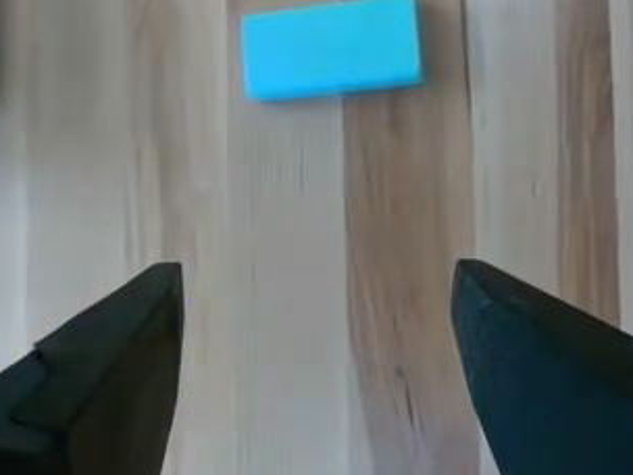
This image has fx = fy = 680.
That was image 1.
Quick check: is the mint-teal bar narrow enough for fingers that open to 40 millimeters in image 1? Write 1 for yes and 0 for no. 1
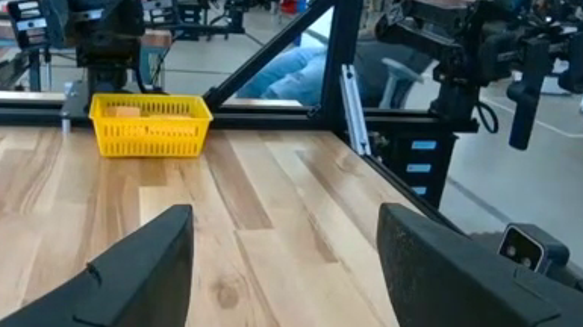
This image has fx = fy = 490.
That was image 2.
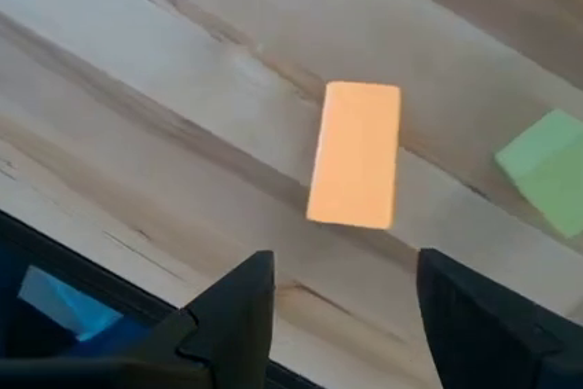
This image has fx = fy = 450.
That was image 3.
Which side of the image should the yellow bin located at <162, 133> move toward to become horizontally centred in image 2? Right
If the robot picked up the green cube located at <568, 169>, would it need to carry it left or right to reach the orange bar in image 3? Left
